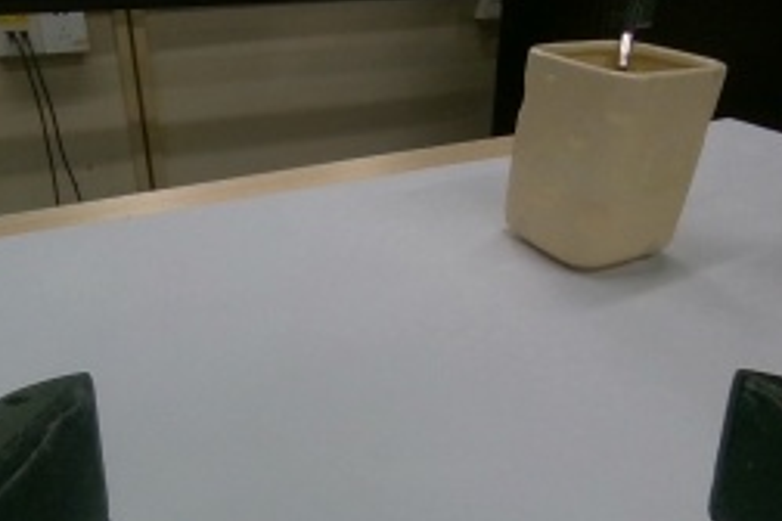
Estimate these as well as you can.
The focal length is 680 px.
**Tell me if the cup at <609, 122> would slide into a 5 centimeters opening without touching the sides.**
no

